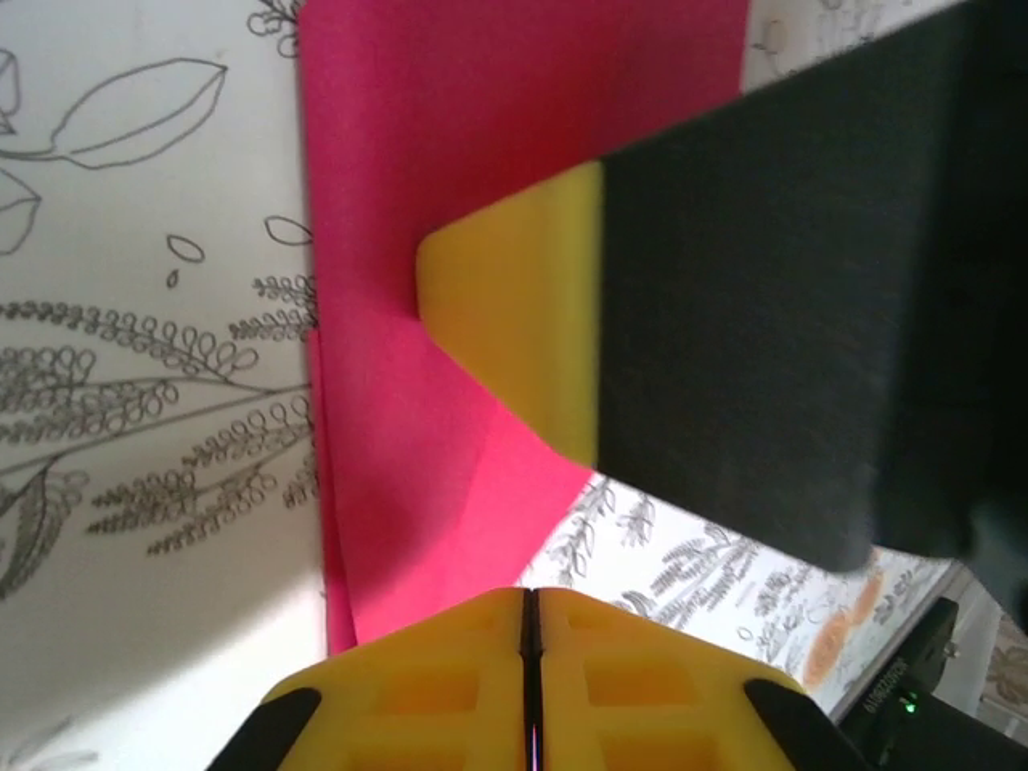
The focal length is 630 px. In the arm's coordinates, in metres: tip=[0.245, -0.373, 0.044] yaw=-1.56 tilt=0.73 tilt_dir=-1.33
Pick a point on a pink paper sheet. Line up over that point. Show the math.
Pink paper sheet: pixel (444, 105)
Where the gripper would land: (434, 546)
Gap right in the picture ≈ 0.006 m
Gap up in the picture ≈ 0.073 m
Picture right, in the arm's axes = (cos(yaw), sin(yaw)) = (cos(-1.56), sin(-1.56)) = (0.011, -1.000)
Picture up, in the arm's axes = (-sin(yaw), cos(yaw)) = (1.000, 0.011)
Move = gap right × picture right + gap up × picture up = 0.006 × (0.011, -1.000) + 0.073 × (1.000, 0.011) = (0.073, -0.005) m
New position = tip + move = (0.245, -0.373) + (0.073, -0.005) = (0.318, -0.378) m
Length of the move = √(0.073² + (-0.005)²) = 0.073 m
Lined up to begin with (within 0.02 m)? 0.073 ≥ 0.02, so no
